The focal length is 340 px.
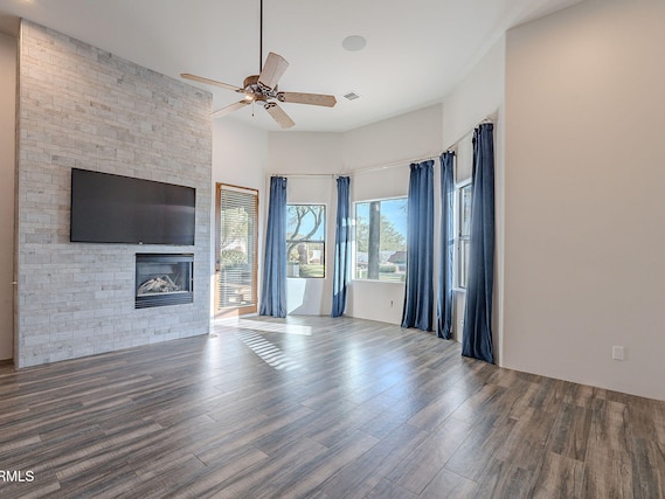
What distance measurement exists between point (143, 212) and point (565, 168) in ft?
15.9

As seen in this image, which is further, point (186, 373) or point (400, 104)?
point (400, 104)

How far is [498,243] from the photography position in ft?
12.8

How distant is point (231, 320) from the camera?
5920mm

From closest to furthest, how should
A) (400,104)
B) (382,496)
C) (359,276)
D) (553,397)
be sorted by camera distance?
(382,496) → (553,397) → (400,104) → (359,276)

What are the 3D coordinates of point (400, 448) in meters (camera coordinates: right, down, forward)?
(0.43, 1.27, 2.18)

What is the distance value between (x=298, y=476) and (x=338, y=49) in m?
4.15

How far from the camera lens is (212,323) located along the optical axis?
555 centimetres

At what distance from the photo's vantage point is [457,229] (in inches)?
198

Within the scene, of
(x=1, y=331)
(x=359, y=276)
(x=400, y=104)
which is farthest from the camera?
(x=359, y=276)

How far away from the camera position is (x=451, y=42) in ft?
12.7

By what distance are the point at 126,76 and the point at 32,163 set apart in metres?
1.56

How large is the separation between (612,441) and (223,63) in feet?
17.3

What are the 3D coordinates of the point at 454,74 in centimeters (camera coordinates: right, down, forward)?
(162, -233, 456)

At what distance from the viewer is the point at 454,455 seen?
6.94ft

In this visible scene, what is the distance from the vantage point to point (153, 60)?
419 cm

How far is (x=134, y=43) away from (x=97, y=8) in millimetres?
586

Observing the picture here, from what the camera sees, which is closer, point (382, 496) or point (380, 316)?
point (382, 496)

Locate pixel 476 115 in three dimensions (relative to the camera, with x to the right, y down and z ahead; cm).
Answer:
(184, -172, 440)

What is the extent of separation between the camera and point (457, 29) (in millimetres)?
3658

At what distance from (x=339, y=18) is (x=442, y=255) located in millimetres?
3416

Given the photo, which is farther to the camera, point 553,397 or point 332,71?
point 332,71

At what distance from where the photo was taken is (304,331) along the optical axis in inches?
208
